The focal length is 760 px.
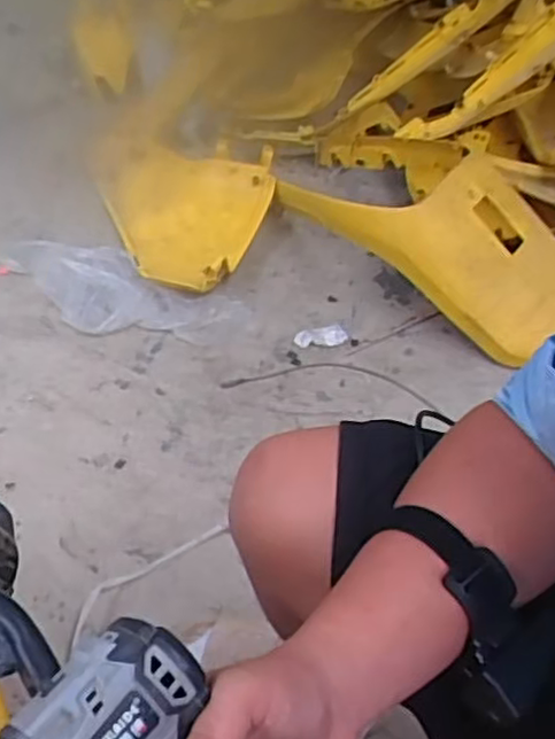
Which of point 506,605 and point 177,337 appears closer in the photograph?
point 506,605

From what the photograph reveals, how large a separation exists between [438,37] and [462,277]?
28.18 inches

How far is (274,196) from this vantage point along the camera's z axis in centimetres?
154.9

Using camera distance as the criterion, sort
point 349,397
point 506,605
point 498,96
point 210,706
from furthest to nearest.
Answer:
point 498,96 > point 349,397 > point 506,605 > point 210,706

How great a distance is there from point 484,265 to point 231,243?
49.3cm

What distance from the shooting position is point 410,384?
133.5 cm

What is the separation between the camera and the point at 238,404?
1263 mm

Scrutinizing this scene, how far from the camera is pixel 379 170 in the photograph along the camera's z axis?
1.718m

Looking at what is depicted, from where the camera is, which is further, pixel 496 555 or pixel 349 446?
pixel 349 446

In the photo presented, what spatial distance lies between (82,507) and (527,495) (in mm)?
810

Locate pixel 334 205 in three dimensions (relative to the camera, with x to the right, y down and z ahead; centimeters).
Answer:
(10.7, -30.5, 144.3)

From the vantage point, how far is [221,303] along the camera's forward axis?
4.643 ft

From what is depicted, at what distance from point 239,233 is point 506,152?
73.1 centimetres

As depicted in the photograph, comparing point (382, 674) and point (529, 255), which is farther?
point (529, 255)

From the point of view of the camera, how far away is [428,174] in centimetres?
163.1

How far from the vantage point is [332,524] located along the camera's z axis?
50.1 cm

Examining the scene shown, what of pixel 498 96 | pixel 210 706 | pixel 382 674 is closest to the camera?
pixel 210 706

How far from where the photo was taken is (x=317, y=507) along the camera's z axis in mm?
509

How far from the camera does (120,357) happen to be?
1.319 metres

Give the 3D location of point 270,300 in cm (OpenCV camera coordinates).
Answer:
(-1.3, -13.0, 144.3)

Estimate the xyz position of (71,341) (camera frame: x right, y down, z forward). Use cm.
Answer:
(-36.2, -4.9, 134.4)

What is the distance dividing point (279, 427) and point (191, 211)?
58.8 centimetres

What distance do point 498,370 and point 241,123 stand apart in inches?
36.52
